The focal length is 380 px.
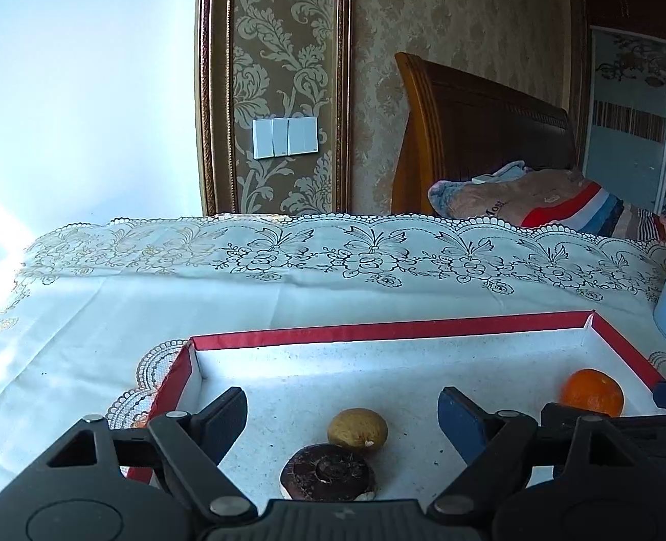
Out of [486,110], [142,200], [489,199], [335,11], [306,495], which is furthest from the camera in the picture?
[486,110]

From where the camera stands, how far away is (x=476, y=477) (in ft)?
0.21

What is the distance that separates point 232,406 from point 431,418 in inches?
5.47

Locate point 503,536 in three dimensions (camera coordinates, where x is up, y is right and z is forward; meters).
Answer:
(-0.041, 0.027, 0.045)

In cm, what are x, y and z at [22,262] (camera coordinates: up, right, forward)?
(2.4, -47.2, 44.2)

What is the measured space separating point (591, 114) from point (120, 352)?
3828 millimetres

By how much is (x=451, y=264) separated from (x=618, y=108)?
3.50 m

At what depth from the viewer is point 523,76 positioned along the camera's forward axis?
1652mm

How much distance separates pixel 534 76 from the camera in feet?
5.72

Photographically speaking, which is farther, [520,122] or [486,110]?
[520,122]

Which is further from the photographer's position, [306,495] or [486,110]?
[486,110]

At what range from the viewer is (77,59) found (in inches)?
21.29

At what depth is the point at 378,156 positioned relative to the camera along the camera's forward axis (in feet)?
3.74

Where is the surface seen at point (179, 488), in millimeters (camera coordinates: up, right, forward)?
(-45, -33, 66)

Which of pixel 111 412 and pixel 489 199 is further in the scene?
pixel 489 199

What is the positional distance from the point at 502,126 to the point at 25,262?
163.0cm

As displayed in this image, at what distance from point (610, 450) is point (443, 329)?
19.0 centimetres

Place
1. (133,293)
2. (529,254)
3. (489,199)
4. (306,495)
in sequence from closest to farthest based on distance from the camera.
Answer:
(306,495) → (133,293) → (529,254) → (489,199)

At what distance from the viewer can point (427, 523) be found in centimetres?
5.2

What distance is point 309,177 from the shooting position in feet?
3.09

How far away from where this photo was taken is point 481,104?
1287mm

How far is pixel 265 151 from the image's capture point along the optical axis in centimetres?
83.1

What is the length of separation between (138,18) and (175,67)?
14.5cm
